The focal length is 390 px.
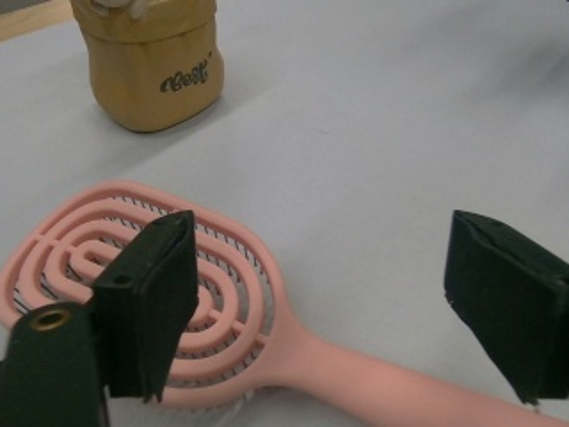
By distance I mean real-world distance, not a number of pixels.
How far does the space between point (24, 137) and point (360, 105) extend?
0.22 m

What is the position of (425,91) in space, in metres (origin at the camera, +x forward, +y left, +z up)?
(0.294, -0.107, 0.093)

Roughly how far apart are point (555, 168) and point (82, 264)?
0.909 feet

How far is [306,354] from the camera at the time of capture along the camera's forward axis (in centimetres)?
14.3

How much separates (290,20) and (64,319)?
0.35 meters

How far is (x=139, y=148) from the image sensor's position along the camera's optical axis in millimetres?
239

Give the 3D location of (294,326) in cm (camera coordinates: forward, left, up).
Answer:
(14.8, -0.4, -4.3)

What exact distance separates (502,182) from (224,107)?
18.7 cm

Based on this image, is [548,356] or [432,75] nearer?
[548,356]

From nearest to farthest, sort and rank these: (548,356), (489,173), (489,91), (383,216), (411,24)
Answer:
(548,356), (383,216), (489,173), (489,91), (411,24)

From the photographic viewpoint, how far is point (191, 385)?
14.9 centimetres

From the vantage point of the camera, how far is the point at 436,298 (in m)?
0.19

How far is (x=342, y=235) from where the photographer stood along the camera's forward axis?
8.12 inches

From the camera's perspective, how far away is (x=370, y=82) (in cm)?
29.8

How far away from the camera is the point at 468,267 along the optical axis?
9.3 centimetres

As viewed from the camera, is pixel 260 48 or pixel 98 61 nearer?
pixel 98 61

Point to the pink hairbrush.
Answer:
(198, 294)

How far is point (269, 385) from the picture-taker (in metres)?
0.14
